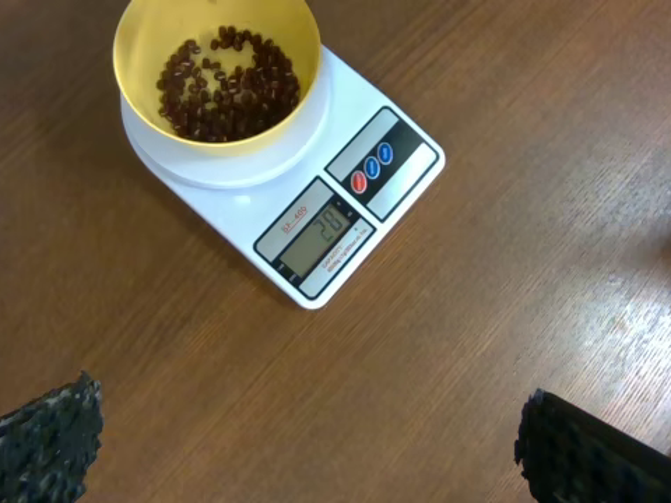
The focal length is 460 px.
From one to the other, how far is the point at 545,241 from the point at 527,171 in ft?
0.182

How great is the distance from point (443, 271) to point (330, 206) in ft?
0.313

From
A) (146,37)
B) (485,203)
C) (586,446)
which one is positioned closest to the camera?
(586,446)

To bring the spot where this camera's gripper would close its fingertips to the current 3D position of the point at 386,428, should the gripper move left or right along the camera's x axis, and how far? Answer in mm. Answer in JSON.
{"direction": "right", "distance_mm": 39}

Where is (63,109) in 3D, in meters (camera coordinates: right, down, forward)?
(-0.205, -0.107, 0.332)

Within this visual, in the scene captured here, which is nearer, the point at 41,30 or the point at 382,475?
the point at 382,475

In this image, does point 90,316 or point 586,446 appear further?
point 90,316

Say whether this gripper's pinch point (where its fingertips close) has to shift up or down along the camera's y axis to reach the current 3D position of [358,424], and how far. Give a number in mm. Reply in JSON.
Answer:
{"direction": "down", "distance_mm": 82}

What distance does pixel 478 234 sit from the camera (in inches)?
13.36

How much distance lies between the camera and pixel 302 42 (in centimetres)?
28.1

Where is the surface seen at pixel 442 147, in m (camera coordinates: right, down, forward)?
(0.082, -0.080, 0.351)

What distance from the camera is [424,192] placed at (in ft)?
1.122

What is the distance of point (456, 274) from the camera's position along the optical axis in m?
0.332

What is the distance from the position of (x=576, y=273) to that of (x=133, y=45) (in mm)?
338

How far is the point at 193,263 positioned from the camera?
317 mm

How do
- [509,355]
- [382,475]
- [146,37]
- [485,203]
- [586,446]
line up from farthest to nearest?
[485,203] → [509,355] → [382,475] → [146,37] → [586,446]

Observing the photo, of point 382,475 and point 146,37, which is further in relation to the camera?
point 382,475

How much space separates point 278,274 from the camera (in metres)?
0.302

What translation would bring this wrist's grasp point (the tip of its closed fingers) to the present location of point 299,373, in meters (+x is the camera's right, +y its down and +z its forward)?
(-0.020, 0.049, 0.213)

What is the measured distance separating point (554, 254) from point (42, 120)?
1.292ft

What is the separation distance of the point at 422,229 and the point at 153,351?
20.8 cm

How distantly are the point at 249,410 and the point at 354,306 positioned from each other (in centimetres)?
9.9

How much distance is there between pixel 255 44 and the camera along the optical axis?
30.5 centimetres

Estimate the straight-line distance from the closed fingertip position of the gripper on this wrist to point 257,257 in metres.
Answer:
0.213

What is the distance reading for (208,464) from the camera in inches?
11.47

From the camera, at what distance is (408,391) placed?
0.312 meters

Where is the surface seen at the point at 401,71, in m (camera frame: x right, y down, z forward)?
(0.052, -0.142, 0.361)
